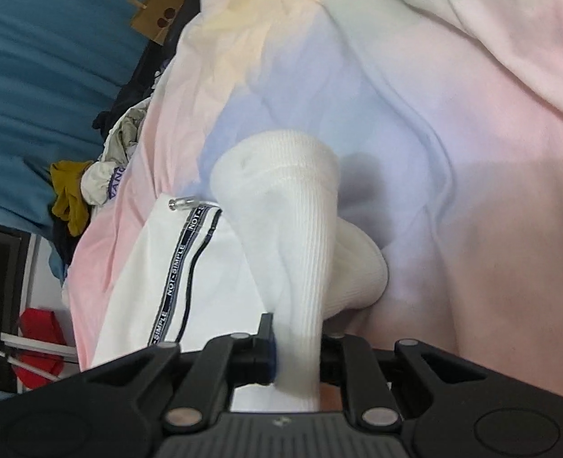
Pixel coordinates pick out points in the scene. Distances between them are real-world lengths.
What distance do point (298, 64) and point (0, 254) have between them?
72.00 inches

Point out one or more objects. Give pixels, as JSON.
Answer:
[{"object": "white ribbed sock", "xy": [300, 231]}]

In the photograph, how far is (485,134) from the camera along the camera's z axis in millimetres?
120

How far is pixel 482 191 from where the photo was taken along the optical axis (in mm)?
118

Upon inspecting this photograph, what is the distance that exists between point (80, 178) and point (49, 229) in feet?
1.33

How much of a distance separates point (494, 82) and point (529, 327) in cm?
10.2

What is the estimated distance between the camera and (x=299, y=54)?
0.769 feet

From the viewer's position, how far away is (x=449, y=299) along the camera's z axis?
0.397 feet

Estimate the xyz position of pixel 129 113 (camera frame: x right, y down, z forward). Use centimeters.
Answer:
(-50.0, -38.6, 99.4)

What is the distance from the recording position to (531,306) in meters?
0.09

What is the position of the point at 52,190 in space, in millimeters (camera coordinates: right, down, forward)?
(-994, -178, 1222)

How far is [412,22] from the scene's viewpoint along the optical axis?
6.11 inches

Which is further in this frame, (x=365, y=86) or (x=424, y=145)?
(x=365, y=86)

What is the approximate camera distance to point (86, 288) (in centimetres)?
42.0

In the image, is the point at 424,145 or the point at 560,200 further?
the point at 424,145

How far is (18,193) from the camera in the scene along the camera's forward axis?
1.13 metres

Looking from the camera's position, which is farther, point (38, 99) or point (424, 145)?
point (38, 99)

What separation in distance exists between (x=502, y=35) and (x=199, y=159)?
281 millimetres
